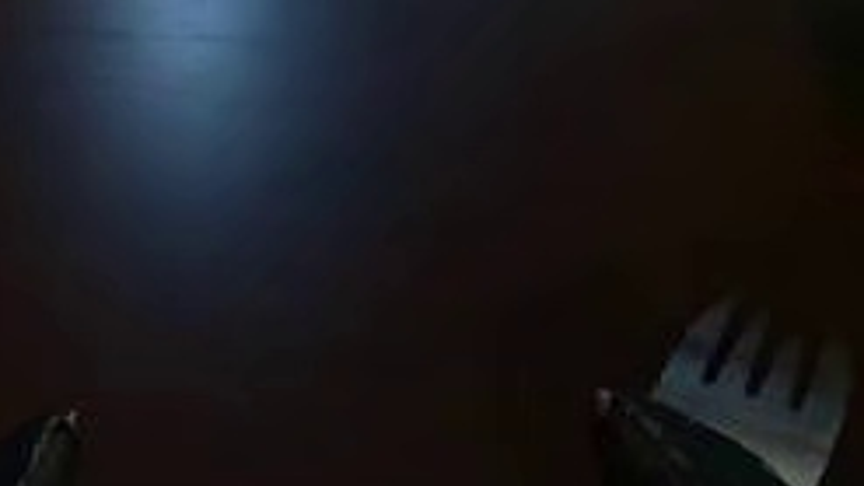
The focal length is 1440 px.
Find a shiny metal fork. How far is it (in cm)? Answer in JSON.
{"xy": [774, 400], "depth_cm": 21.9}
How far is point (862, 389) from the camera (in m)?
0.224
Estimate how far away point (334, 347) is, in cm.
22.9
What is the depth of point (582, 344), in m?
0.231
